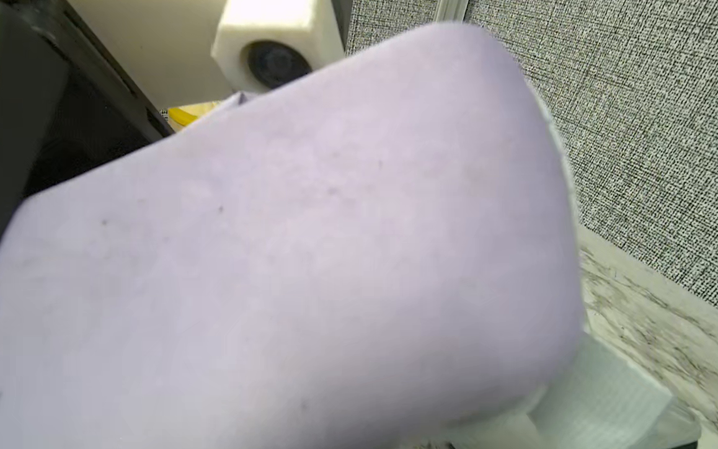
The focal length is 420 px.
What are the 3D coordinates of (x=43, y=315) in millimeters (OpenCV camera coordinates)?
(-61, 16, 75)

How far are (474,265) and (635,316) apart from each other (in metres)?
0.509

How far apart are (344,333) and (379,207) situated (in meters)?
0.023

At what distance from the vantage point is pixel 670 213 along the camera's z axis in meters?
0.573

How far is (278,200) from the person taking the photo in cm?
8.2

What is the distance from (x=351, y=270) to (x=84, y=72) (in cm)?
10.0

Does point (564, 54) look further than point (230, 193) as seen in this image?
Yes

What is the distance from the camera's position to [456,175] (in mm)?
79

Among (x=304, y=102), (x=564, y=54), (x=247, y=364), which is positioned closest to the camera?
(x=247, y=364)

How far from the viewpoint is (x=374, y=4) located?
0.770m

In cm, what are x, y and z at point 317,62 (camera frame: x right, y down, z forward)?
(-1.2, -4.0, 11.4)

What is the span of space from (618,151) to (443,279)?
25.75 inches

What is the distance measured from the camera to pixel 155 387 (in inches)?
2.55

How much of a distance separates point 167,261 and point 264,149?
2.9 centimetres

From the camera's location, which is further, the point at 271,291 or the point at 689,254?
the point at 689,254

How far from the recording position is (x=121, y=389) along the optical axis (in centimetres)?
6.5

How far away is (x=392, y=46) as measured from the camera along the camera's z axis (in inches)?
3.73

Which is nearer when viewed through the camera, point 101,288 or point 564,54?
point 101,288

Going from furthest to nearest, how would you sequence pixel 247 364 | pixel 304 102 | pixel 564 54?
1. pixel 564 54
2. pixel 304 102
3. pixel 247 364

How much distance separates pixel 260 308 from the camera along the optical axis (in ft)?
0.234

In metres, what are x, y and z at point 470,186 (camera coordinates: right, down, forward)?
(0.020, -0.006, 0.078)

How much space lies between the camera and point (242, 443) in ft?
0.204

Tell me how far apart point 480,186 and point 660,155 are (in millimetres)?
625
